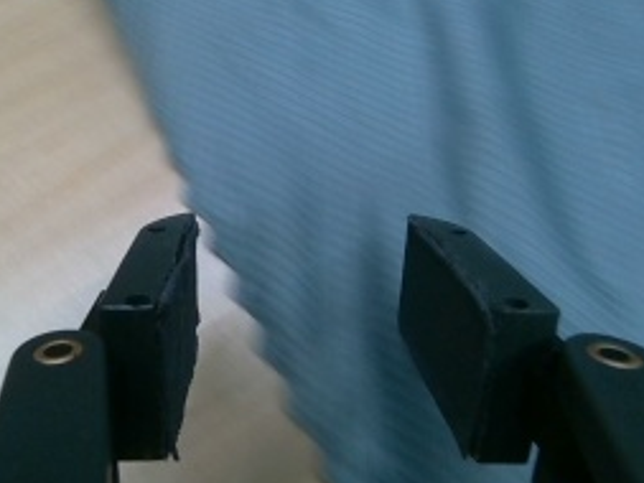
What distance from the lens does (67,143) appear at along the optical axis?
0.136 meters

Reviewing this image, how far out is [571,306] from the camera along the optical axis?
129 mm

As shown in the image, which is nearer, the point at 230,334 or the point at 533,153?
the point at 230,334

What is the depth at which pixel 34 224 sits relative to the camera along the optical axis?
125 mm

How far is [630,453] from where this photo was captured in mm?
56

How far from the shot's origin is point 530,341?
75 mm

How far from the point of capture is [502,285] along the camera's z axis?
0.262 ft

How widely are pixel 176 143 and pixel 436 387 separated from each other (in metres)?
0.088

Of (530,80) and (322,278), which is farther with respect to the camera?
(530,80)

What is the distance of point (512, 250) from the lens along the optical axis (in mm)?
134

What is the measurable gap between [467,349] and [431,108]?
87 mm

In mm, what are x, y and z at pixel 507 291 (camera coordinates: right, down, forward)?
(25, 7, 79)

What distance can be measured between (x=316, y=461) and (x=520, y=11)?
0.455 feet

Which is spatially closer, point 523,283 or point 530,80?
point 523,283

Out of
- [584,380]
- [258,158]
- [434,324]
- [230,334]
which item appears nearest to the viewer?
[584,380]

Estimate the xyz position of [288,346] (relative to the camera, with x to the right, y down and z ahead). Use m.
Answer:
(-0.007, 0.022, 0.118)

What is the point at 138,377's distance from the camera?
0.071 metres

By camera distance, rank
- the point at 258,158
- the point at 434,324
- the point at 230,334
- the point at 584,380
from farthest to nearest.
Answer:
1. the point at 258,158
2. the point at 230,334
3. the point at 434,324
4. the point at 584,380

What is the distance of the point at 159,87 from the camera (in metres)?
0.146

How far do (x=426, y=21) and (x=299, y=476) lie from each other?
128 mm

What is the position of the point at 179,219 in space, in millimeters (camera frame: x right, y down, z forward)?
(-25, -4, 95)

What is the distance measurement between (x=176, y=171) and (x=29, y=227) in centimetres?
3.8
